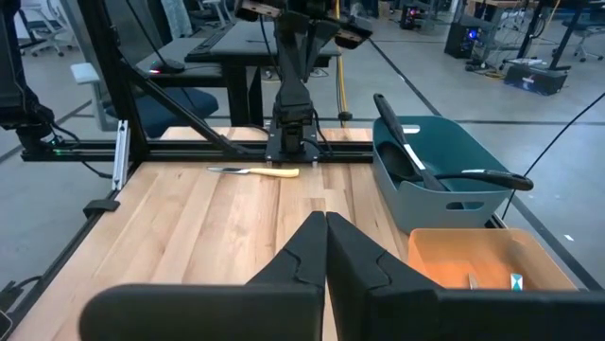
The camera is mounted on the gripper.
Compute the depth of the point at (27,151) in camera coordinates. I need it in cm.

71.1

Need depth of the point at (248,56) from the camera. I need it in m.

1.047

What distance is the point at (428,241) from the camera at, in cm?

46.9

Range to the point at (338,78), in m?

1.373

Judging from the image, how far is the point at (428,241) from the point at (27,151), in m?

0.882

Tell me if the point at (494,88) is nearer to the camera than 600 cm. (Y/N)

Y

